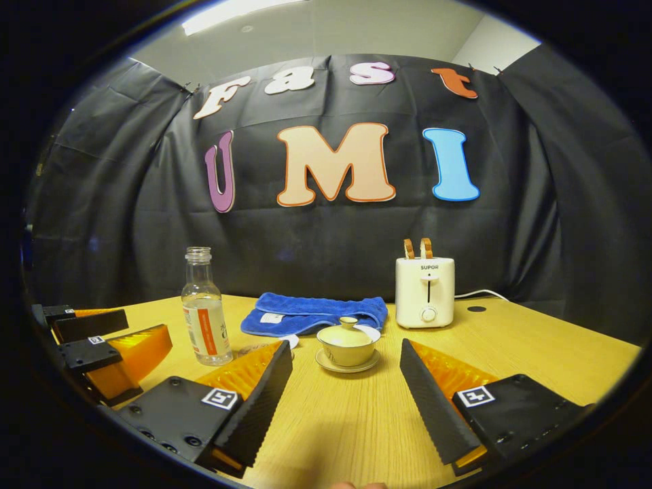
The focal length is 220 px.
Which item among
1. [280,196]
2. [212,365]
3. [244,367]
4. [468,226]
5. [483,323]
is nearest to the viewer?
[244,367]

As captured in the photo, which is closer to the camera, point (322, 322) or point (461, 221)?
point (322, 322)

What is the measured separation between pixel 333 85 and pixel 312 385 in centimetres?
103.1

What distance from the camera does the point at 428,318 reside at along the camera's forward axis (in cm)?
37.5

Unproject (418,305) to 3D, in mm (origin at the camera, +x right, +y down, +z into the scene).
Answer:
(187, 143, 395)

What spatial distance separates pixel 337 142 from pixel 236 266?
0.60 meters

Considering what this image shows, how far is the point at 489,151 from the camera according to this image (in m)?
0.53

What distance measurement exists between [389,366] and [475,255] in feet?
1.63

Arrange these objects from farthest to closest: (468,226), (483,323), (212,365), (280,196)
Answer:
(280,196) > (468,226) > (483,323) > (212,365)

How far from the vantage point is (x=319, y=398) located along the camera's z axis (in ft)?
0.65

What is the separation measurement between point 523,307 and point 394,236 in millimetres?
460

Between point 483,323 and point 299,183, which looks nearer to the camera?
point 483,323

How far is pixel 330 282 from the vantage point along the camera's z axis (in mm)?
678

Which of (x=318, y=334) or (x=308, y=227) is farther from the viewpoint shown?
(x=308, y=227)

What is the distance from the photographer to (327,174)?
636 mm

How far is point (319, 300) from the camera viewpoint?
0.56m

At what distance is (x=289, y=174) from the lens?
65.8 centimetres

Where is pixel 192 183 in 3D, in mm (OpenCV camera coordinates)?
(-589, -304, 785)

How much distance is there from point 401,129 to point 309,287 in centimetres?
67.6

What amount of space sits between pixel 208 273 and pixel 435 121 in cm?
82.3

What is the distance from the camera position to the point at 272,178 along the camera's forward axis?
0.68 meters

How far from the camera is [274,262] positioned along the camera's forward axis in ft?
2.32

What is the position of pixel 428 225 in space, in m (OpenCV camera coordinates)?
(0.306, -0.065, 0.592)
